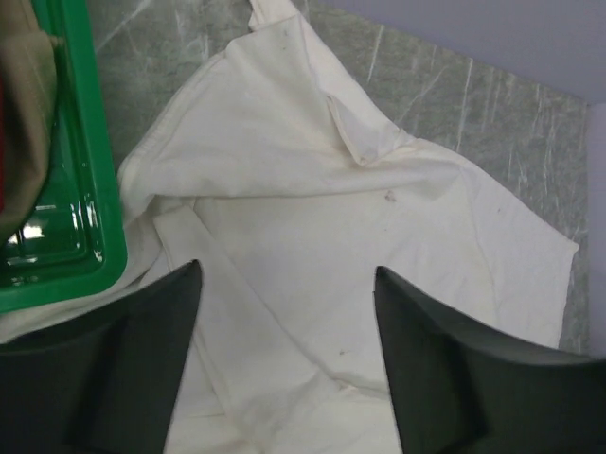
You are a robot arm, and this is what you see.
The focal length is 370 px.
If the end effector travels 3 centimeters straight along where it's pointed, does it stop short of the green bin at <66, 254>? yes
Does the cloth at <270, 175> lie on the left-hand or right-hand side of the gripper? left
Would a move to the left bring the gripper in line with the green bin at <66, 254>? yes
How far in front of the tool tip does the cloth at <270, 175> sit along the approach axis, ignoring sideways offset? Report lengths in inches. 4.9
